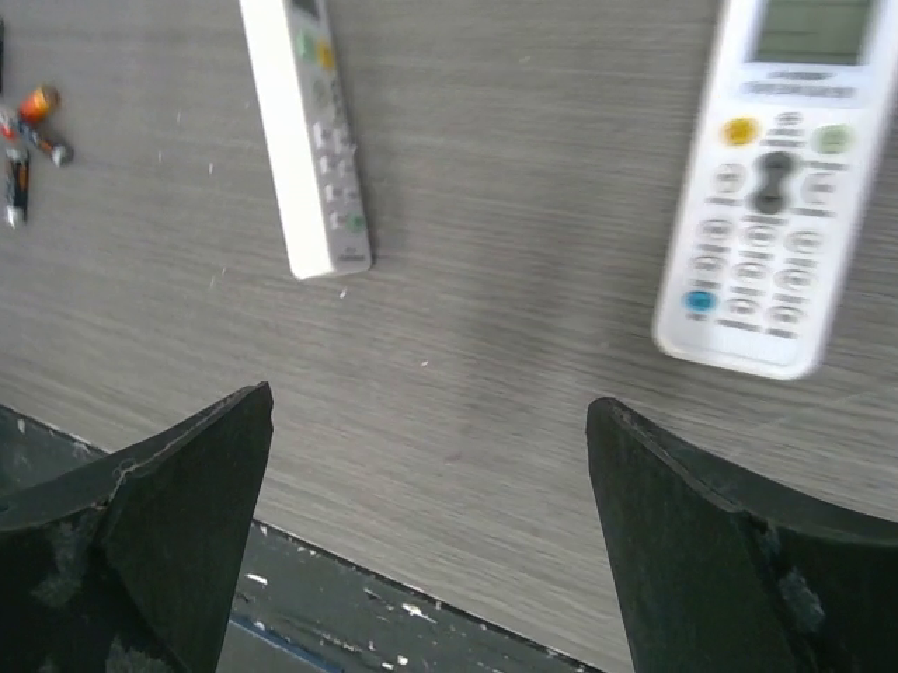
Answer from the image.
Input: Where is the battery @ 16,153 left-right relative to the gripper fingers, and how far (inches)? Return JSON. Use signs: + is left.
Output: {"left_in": 9.4}
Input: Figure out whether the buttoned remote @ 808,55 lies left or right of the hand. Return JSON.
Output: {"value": "right"}
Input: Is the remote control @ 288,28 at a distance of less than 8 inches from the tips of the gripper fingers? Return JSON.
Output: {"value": true}
